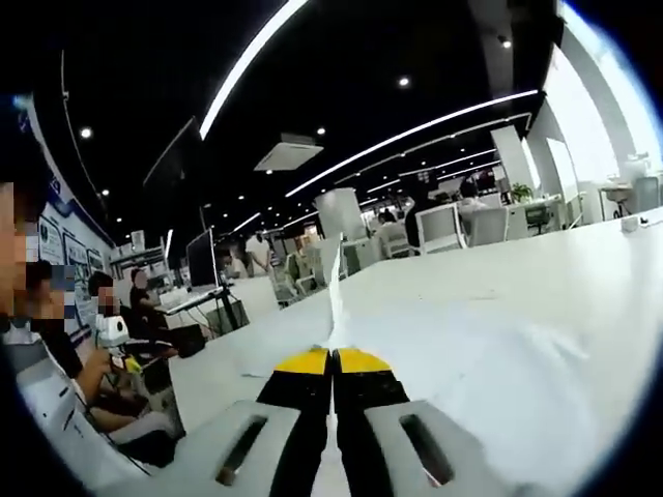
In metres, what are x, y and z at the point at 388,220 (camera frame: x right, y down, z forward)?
(1.095, -0.606, 4.068)

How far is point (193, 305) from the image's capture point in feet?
2.253

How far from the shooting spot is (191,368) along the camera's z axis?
1.363ft

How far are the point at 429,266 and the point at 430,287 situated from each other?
0.835 feet

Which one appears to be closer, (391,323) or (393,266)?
(391,323)

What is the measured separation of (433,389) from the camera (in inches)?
8.40

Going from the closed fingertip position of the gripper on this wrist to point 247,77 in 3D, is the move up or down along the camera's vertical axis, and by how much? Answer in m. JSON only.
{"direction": "up", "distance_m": 1.982}

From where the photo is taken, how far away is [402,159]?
5.620m

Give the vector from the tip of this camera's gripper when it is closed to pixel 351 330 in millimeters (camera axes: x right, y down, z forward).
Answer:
(34, 127, 351)

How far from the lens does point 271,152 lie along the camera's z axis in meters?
3.031

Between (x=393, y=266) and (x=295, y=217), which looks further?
(x=295, y=217)

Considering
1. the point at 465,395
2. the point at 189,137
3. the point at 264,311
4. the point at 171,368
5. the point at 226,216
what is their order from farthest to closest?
the point at 226,216
the point at 264,311
the point at 189,137
the point at 171,368
the point at 465,395

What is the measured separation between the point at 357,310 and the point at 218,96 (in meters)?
2.165

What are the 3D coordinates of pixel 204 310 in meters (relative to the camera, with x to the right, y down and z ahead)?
(-1.109, 0.511, 1.619)

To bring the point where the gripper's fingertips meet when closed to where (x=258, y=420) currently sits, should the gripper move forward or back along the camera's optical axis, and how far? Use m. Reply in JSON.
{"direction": "back", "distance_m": 0.070}

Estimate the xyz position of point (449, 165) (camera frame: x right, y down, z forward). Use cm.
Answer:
(338.7, -250.3, 530.5)

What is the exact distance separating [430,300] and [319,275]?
2289mm

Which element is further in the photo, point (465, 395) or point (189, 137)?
point (189, 137)

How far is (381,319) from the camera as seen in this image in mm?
488

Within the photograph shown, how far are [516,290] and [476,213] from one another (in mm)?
1047

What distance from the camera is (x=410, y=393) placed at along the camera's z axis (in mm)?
223

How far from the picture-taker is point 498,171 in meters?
4.214

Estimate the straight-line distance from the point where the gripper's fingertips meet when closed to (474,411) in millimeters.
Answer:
186

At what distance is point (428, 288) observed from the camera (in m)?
0.587

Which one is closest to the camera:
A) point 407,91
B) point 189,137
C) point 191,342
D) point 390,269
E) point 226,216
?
point 191,342

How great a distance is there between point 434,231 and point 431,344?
5.913ft

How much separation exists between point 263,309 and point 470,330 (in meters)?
2.142
